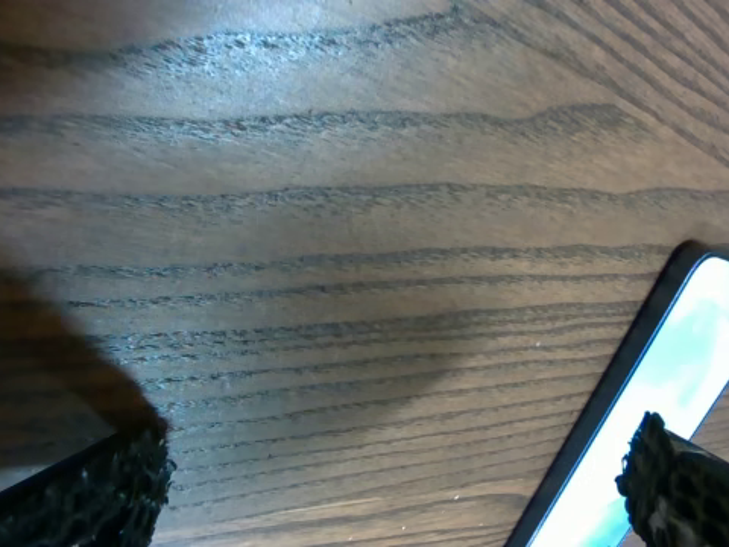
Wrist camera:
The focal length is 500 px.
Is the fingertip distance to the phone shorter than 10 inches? Yes.
